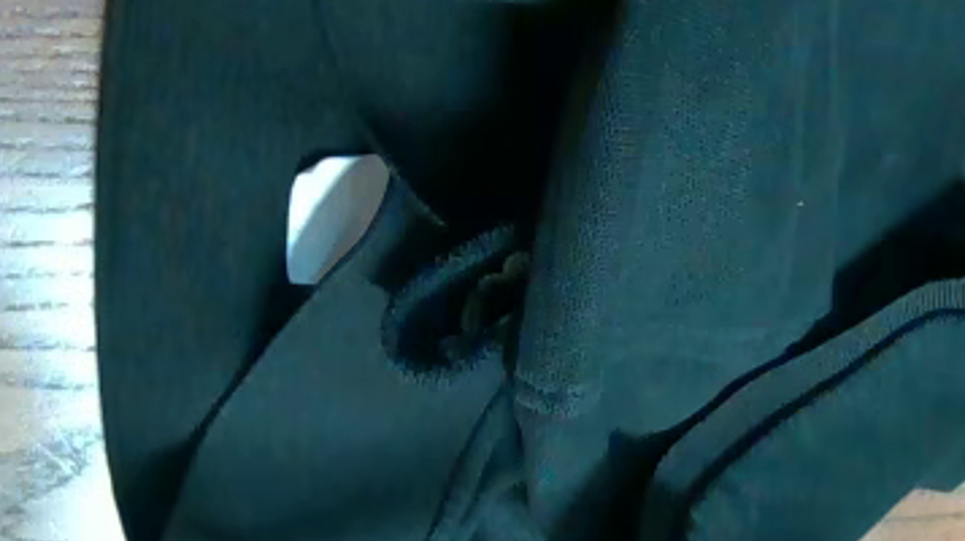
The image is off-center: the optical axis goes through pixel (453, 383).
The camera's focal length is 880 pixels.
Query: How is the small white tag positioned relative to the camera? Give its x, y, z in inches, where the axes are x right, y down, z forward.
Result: (-1.0, -1.6, 7.4)
